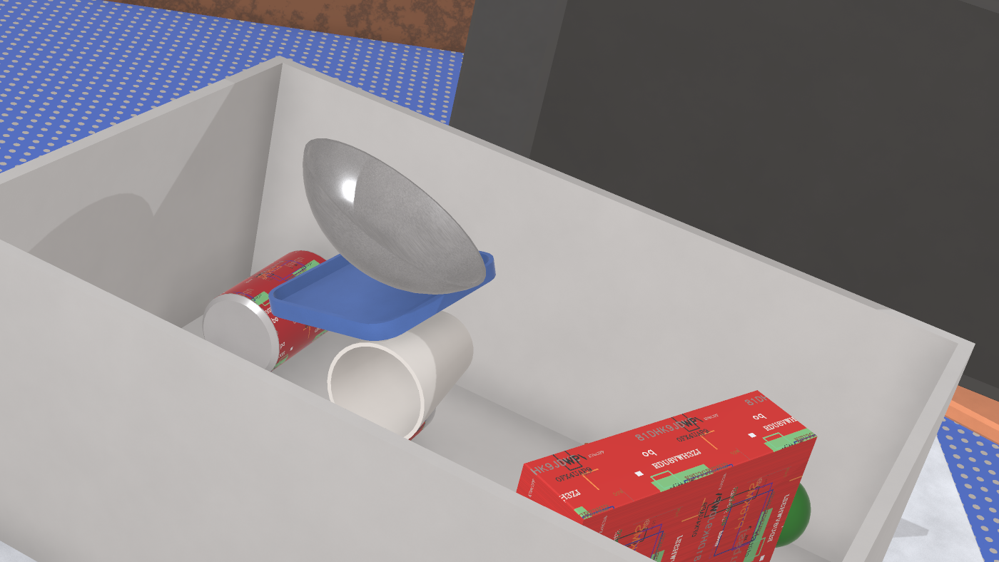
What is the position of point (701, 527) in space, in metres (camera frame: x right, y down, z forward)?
(0.132, 0.161, 1.020)

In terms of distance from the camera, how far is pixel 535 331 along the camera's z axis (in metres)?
1.265

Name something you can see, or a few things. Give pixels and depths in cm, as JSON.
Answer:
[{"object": "bowl", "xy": [387, 222], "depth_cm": 118.9}, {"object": "monitor", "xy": [799, 138], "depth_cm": 125.9}]

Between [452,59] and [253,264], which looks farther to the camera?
[452,59]

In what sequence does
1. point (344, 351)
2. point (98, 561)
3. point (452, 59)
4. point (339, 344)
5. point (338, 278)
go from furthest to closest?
point (452, 59), point (339, 344), point (338, 278), point (344, 351), point (98, 561)

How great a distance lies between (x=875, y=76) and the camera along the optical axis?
1.214m

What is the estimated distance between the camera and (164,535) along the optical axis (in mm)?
971

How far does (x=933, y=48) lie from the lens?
1.187 meters

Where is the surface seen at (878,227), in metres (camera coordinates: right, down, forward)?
(0.306, -0.043, 1.259)

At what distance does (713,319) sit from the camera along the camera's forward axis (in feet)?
3.893

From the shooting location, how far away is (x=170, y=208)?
121.6 cm

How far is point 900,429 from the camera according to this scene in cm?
114.9

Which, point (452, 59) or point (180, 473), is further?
point (452, 59)

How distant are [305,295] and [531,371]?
0.207 m

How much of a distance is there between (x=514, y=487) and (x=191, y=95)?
0.392m

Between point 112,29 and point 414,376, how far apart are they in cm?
311.3

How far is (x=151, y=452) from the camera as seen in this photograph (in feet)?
3.114

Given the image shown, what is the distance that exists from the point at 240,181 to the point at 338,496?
0.472m
